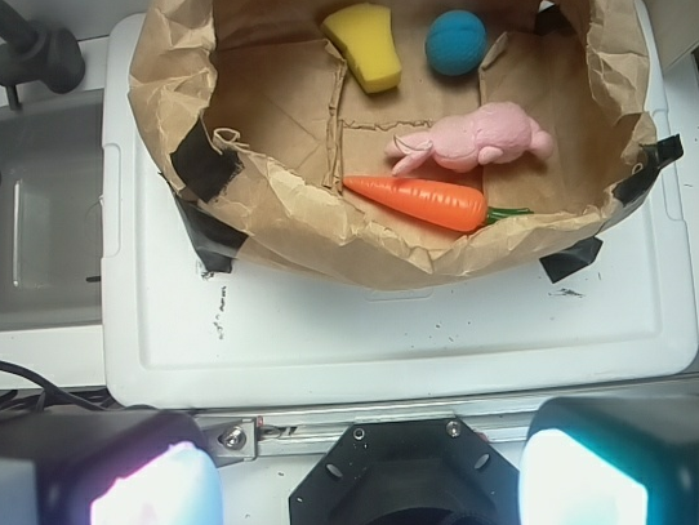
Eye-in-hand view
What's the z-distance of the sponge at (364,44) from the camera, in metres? Approximately 0.287 m.
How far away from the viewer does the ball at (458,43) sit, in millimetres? Approximately 280 mm.
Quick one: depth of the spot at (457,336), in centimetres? Approximately 30.2 cm.
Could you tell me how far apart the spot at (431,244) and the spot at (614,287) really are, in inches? Approximately 5.6 in.
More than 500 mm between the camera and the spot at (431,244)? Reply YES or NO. NO.
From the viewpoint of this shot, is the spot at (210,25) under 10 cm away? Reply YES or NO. NO.
